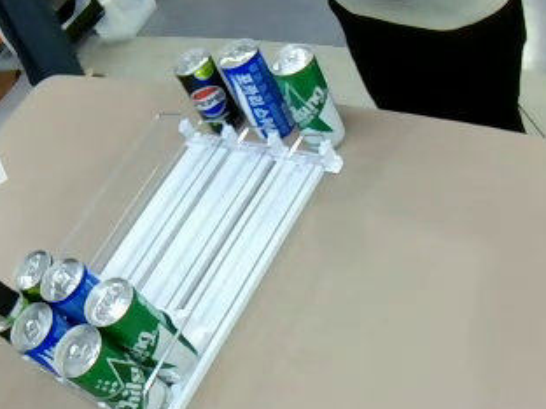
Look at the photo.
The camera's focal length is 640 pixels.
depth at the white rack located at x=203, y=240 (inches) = 29.7
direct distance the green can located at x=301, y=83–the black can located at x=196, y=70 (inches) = 6.3
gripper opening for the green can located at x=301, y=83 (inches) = 2.0
